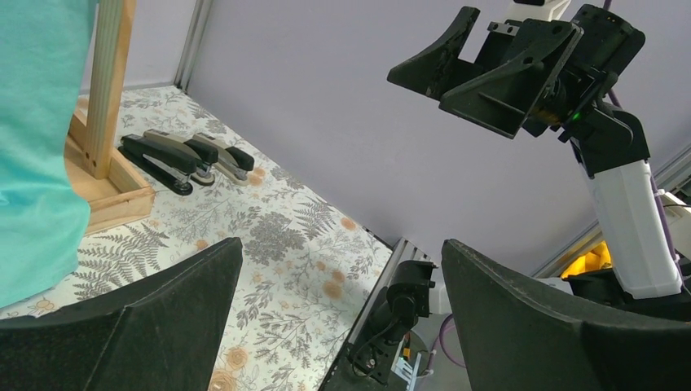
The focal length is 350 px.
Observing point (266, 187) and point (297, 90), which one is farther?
point (297, 90)

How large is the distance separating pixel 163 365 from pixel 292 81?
0.827 metres

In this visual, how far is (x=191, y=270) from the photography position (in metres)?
0.102

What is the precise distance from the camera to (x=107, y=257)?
18.68 inches

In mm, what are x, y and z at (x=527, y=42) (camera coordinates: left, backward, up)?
(-160, -308, 139)

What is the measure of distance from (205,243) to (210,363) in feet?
1.633

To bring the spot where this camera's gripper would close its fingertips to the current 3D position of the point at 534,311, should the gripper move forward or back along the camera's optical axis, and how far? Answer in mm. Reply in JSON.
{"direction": "back", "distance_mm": 73}

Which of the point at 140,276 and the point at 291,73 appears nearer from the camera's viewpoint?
the point at 140,276

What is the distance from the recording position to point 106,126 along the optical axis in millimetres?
503

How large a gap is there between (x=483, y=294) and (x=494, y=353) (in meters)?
0.016

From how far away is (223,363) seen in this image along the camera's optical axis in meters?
0.449

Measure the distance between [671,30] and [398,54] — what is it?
462 mm

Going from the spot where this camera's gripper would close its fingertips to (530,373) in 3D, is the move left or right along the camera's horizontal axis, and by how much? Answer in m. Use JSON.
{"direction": "right", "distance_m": 0.044}

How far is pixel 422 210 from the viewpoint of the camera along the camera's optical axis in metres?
0.855

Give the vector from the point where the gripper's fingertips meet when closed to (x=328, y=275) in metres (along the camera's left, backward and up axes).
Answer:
(0.033, -0.519, -0.127)

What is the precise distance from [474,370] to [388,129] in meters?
0.730

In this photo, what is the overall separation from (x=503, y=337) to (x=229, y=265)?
97 millimetres

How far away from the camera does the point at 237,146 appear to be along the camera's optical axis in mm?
844

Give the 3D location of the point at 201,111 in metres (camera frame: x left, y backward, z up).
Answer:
(0.365, -0.875, 0.221)

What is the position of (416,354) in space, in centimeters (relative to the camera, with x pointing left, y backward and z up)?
(-12.5, -62.5, -27.8)

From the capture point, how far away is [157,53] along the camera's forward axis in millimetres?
831

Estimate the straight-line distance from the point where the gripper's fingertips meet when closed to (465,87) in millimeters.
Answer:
205

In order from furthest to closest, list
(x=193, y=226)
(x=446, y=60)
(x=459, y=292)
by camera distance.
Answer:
(x=193, y=226), (x=446, y=60), (x=459, y=292)

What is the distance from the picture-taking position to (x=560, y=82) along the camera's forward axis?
0.362 meters

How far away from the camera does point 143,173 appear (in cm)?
62.3

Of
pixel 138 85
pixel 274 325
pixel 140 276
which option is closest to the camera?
pixel 140 276

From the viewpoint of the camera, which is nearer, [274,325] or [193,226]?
[274,325]
